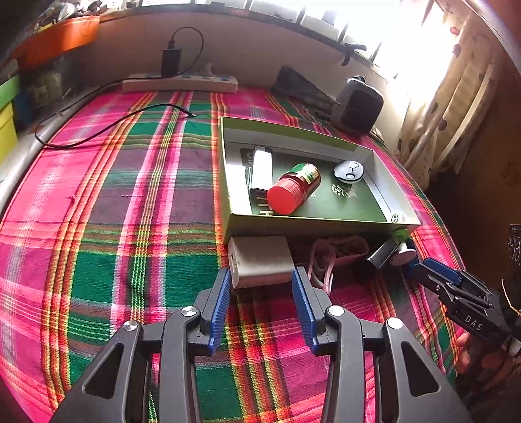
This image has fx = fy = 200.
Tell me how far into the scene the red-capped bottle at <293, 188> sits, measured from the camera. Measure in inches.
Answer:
About 6.3 in
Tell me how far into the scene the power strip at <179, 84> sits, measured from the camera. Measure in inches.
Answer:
About 12.5 in
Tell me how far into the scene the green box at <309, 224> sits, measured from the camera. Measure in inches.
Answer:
About 5.7 in
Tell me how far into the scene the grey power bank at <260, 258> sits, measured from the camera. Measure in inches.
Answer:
About 5.0 in
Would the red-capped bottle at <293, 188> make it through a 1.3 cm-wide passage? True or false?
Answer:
False
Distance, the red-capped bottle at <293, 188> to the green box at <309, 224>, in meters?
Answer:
About 0.035 m
